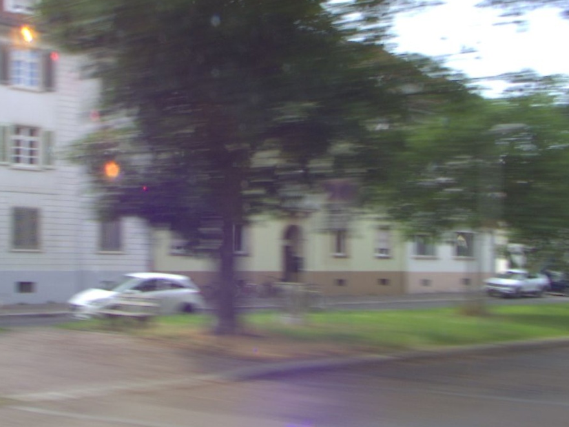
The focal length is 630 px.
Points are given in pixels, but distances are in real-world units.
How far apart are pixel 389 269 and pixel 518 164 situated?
69.9 ft

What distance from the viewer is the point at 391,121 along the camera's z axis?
15189 millimetres

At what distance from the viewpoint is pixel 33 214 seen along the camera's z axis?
25.5m

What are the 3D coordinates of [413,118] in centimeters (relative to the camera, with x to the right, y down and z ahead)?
(229, -165, 1220)

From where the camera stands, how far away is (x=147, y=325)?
13957mm

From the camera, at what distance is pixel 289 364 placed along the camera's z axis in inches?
397

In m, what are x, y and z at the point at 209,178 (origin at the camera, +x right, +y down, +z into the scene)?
(-1.40, -0.63, 11.74)

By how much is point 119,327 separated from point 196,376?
5724mm

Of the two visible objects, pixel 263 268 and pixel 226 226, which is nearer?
pixel 226 226

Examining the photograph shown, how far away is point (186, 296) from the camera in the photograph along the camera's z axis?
1936cm

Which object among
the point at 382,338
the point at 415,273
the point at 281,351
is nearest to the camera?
the point at 281,351

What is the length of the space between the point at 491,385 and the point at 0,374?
688 centimetres

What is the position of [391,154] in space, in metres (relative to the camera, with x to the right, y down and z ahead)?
(2.26, -1.22, 14.44)

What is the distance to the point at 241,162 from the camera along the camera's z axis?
40.3 feet

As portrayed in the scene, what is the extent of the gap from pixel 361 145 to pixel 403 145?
0.98 m

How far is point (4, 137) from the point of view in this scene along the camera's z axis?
24.8 meters

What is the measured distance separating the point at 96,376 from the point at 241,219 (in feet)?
14.5

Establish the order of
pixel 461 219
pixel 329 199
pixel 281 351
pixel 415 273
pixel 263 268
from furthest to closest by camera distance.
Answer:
pixel 415 273
pixel 263 268
pixel 461 219
pixel 329 199
pixel 281 351

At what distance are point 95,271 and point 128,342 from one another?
16182mm

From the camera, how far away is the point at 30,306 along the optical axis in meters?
23.5

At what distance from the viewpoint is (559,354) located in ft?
41.3

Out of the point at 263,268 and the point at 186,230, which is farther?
the point at 263,268

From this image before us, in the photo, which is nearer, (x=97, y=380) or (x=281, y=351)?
(x=97, y=380)
